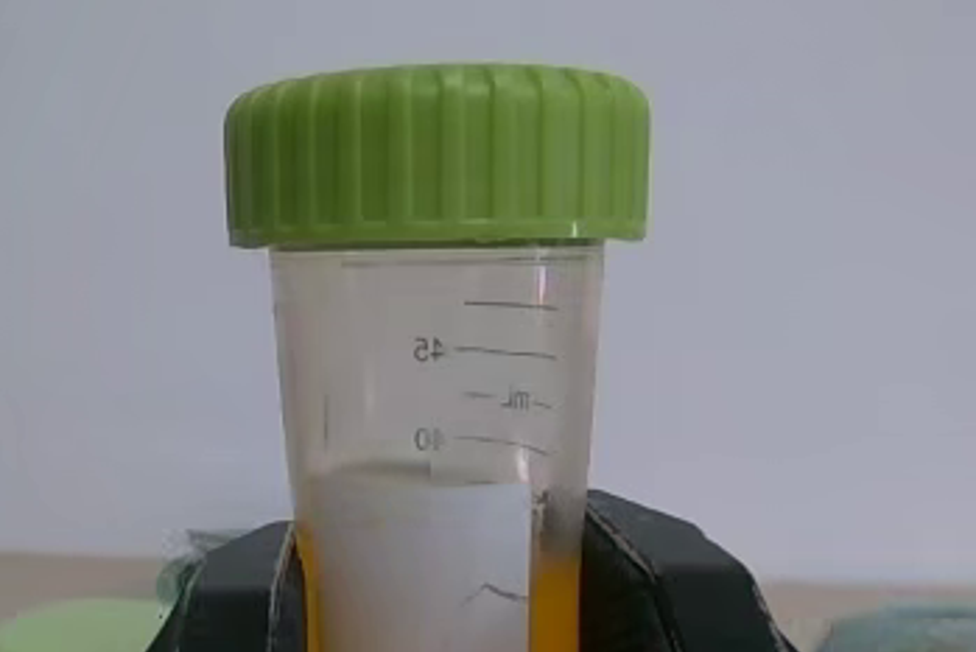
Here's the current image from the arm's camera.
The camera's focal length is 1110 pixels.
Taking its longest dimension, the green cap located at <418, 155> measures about 3 centimeters.
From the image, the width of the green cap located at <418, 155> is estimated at 1 centimeter.
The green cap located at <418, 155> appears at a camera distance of 7 centimeters.
